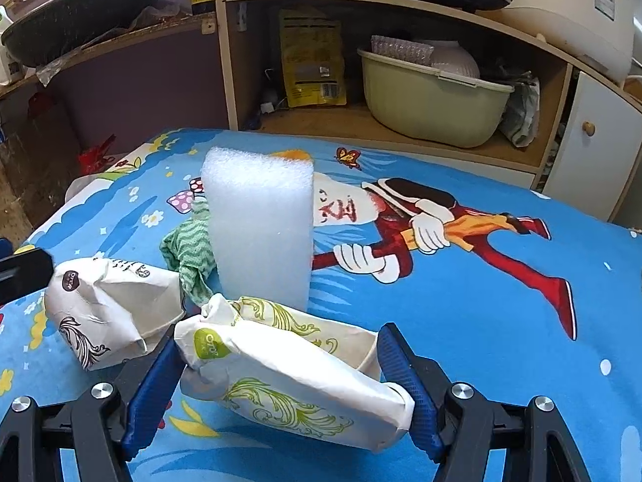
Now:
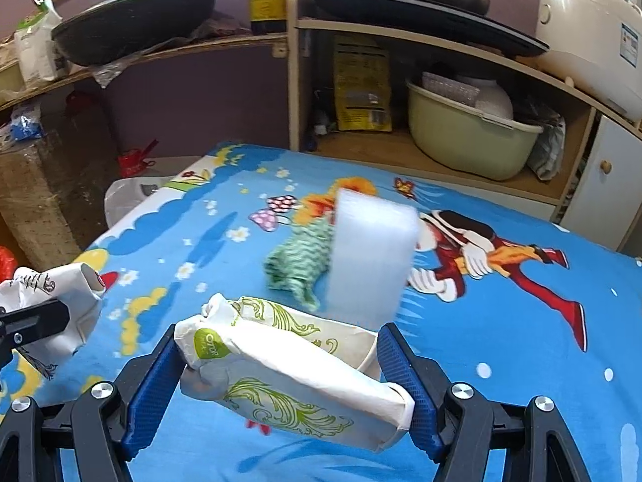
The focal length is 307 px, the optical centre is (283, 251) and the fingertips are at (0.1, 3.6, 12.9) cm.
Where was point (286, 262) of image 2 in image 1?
[179, 246]
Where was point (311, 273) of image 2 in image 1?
[205, 260]
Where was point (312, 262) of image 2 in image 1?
[207, 246]
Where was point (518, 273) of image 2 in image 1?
[485, 246]
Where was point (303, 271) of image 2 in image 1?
[196, 257]
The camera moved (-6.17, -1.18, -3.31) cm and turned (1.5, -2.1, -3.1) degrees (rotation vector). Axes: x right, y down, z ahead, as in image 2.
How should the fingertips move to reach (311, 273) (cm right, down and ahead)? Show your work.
In image 1: (205, 260)
Lens distortion: small
Corrected for the turn = (205, 260) rotated by (-1.5, 2.1, 3.1) degrees = (216, 264)
Shift in x = 216 - 311 = -95 px
Pixels from centre = 216 - 283 = -67 px
Depth = (focal length · move right - pixels from centre · move ahead) / shift = (307 · (-6.17) - (-67) · (-3.31)) / (-95) = (-1894.19 - 221.77) / (-95) = -2115.96 / (-95) = 22.3 cm
Right of the camera = (x - centre x) · depth / focal length = (311 - 283) · 22.3 / 307 = 2.0 cm
Down from the camera = (y - centre y) · depth / focal length = (273 - 251) · 22.3 / 307 = 1.6 cm
Offset = (right, down, depth) - fingertips = (2.0, 1.6, 22.3) - (0.1, 3.6, 12.9) = (1.9, -2.0, 9.4) cm
Is that point where the fingertips would close? no
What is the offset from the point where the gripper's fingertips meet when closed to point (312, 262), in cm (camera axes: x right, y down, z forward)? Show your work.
In image 1: (207, 246)
Lens distortion: small
Corrected for the turn = (207, 246) rotated by (-1.5, 2.1, 3.1) degrees = (219, 250)
Shift in x = 219 - 312 = -93 px
Pixels from centre = 219 - 283 = -64 px
Depth = (focal length · move right - pixels from centre · move ahead) / shift = (307 · (-6.17) - (-64) · (-3.31)) / (-93) = (-1894.19 - 211.84) / (-93) = -2106.03 / (-93) = 22.6 cm
Right of the camera = (x - centre x) · depth / focal length = (312 - 283) · 22.6 / 307 = 2.1 cm
Down from the camera = (y - centre y) · depth / focal length = (262 - 251) · 22.6 / 307 = 0.8 cm
Offset = (right, down, depth) - fingertips = (2.1, 0.8, 22.6) - (0.1, 3.6, 12.9) = (2.0, -2.8, 9.7) cm
Is that point where the fingertips would close? no
